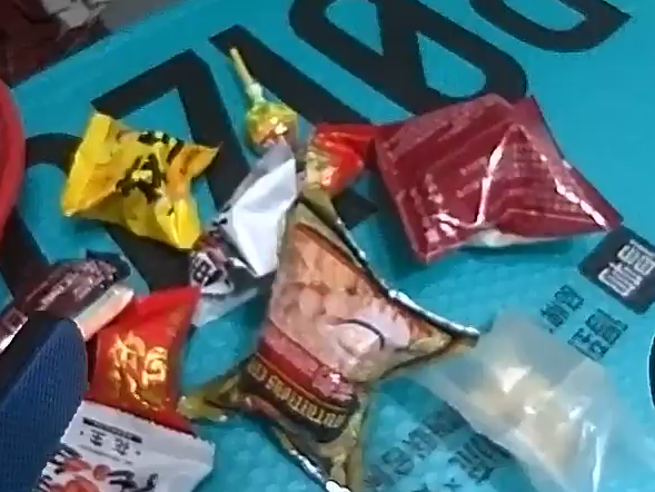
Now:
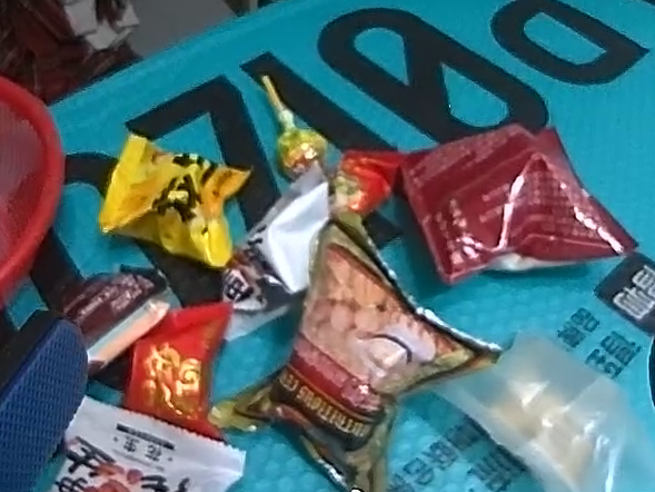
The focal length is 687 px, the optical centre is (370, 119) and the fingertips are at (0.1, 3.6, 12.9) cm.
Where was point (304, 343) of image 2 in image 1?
[272, 329]
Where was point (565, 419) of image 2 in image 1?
[549, 405]
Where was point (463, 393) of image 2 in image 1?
[441, 379]
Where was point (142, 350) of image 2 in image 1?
[107, 339]
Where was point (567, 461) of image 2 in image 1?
[552, 449]
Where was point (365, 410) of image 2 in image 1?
[337, 399]
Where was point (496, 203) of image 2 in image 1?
[474, 177]
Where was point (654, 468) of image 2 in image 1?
[642, 452]
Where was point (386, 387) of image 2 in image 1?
[359, 375]
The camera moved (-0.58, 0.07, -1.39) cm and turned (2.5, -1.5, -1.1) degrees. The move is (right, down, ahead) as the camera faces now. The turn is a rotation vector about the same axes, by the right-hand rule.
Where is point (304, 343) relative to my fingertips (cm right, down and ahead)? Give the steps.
Same point in image 1: (272, 329)
Lens distortion: too large to triangulate
Estimated depth ≈ 23.3 cm
Right of the camera ≈ -2.3 cm
Down from the camera ≈ 7.9 cm
From the fingertips = (right, down, depth) − fingertips = (-2.3, 7.9, 23.3) − (0.1, 3.6, 12.9) = (-2.4, 4.3, 10.4) cm
Between the fingers? no
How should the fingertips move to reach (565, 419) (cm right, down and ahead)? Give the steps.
Same point in image 1: (549, 405)
Lens distortion: too large to triangulate
Estimated depth ≈ 21.8 cm
Right of the camera ≈ 6.8 cm
Down from the camera ≈ 10.5 cm
From the fingertips = (right, down, depth) − fingertips = (6.8, 10.5, 21.8) − (0.1, 3.6, 12.9) = (6.7, 6.9, 8.9) cm
Between the fingers? no
